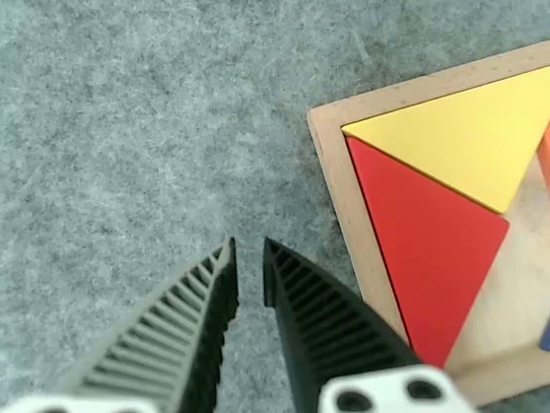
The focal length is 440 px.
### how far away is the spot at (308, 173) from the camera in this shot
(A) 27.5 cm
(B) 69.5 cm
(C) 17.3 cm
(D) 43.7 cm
(C) 17.3 cm

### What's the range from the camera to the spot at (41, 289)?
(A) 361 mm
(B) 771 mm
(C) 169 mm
(C) 169 mm

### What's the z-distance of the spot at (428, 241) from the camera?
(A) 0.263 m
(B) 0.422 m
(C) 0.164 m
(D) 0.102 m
(C) 0.164 m

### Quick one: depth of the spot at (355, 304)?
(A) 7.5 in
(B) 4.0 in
(B) 4.0 in

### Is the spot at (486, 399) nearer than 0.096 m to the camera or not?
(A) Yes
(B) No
(B) No

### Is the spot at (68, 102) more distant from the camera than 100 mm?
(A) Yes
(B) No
(A) Yes

